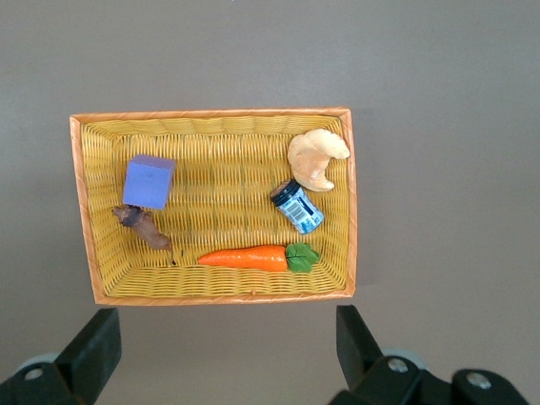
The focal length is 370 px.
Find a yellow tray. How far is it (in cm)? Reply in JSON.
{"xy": [229, 152], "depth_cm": 57.8}
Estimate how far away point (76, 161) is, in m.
0.514
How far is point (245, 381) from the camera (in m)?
0.641
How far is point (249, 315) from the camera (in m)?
0.624
